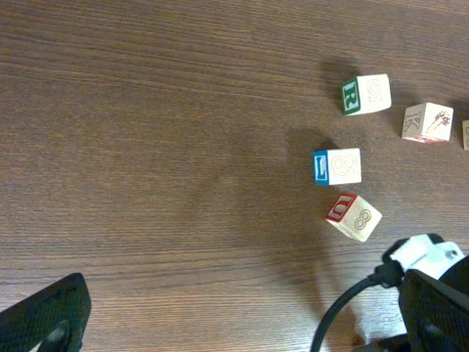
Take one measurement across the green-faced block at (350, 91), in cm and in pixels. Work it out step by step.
Actual span ≈ 2.8 cm
Edge pixels: (349, 81), (352, 112)
Apparent span = sqrt((352 - 349)^2 + (112 - 81)^2) = 31 px
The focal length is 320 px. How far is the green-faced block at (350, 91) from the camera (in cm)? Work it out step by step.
Distance = focal length * actual span / apparent span = 320 * 2.8 / 31 = 28.9 cm
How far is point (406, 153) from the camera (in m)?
0.32
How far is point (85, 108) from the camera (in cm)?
25.8
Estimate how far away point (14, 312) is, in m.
0.07
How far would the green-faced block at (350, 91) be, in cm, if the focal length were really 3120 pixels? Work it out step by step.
Distance = focal length * actual span / apparent span = 3120 * 2.8 / 31 = 281.8 cm
